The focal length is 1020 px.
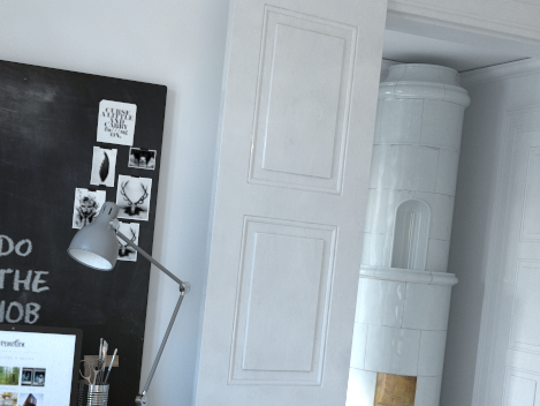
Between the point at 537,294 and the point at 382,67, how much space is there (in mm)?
1962

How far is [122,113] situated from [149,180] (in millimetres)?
247

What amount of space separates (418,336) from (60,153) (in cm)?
404

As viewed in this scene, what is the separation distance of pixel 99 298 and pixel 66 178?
43 centimetres

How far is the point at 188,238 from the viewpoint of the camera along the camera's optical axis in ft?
12.1

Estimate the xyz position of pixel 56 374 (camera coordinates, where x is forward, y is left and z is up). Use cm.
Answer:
(310, 66, -53)

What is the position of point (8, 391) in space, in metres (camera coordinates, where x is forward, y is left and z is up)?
(3.03, 0.80, -0.57)

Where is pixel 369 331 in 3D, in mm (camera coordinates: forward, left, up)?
(6995, -675, -879)

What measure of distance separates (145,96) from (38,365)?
1035 mm

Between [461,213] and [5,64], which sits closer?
[5,64]

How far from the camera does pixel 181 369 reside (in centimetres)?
368

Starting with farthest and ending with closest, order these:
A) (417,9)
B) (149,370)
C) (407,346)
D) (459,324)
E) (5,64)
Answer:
(459,324)
(407,346)
(417,9)
(149,370)
(5,64)

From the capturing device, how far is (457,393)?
24.3 feet

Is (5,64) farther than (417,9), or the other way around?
(417,9)

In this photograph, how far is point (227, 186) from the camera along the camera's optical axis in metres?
3.57

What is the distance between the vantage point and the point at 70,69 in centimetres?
352

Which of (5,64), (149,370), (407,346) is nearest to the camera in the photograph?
(5,64)

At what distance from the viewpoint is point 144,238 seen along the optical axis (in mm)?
3565

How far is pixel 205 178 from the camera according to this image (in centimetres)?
372

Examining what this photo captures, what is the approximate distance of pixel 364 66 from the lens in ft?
12.8

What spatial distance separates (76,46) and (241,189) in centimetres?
75

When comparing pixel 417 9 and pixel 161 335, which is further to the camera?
pixel 417 9

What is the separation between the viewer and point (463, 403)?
7336mm
